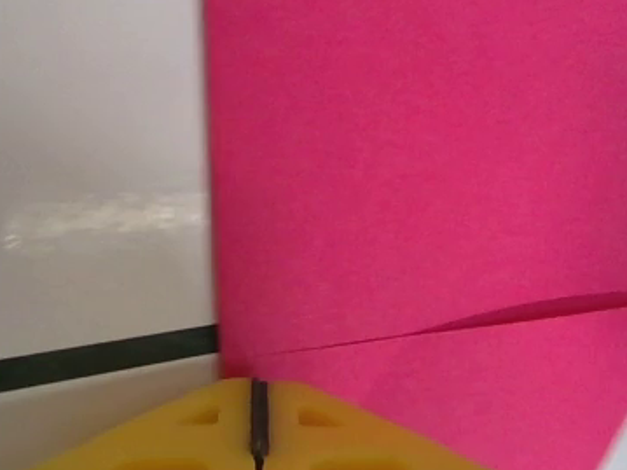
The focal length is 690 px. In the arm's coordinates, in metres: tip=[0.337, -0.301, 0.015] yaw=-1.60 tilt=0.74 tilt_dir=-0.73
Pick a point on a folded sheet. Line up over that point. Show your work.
Folded sheet: at (428, 56)
Spot straight below the gripper: (243, 408)
Gap right in the picture ≈ 0.035 m
Gap up in the picture ≈ 0.054 m
Picture right, in the arm's axes = (cos(yaw), sin(yaw)) = (cos(-1.60), sin(-1.60)) = (-0.029, -1.000)
Picture up, in the arm's axes = (-sin(yaw), cos(yaw)) = (1.000, -0.029)
Move = gap right × picture right + gap up × picture up = 0.035 × (-0.029, -1.000) + 0.054 × (1.000, -0.029) = (0.053, -0.037) m
Target = tip + move = (0.337, -0.301) + (0.053, -0.037) = (0.390, -0.338) m
Distance to move = √(0.053² + (-0.037)²) = 0.065 m
Lined up already (within 0.02 m)? 0.065 ≥ 0.02, so no
